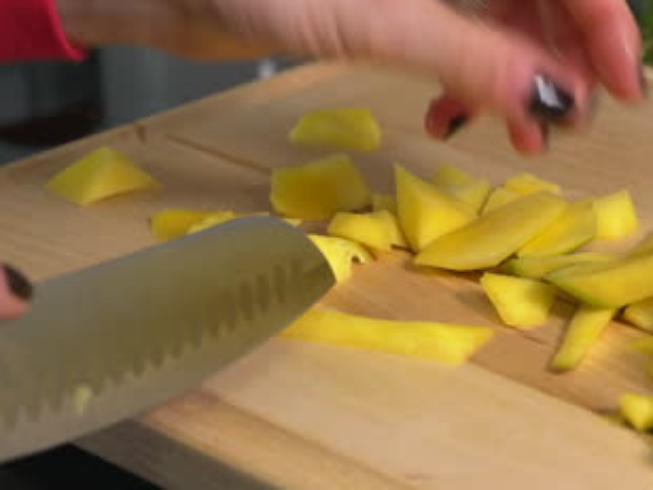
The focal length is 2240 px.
depth of pixel (601, 71)
Options: 113.5 centimetres | 70.8 centimetres | 44.2 centimetres
70.8 centimetres

From the camera, how far is the diced mango cube at (100, 177)?
Options: 74.0 centimetres | 39.7 centimetres
74.0 centimetres

Please tell me the depth of pixel (242, 372) as seen from the camera.
Options: 65.3 centimetres | 33.1 centimetres
65.3 centimetres

Depth estimate for pixel (581, 225), please.
Options: 136.9 centimetres | 71.5 centimetres
71.5 centimetres

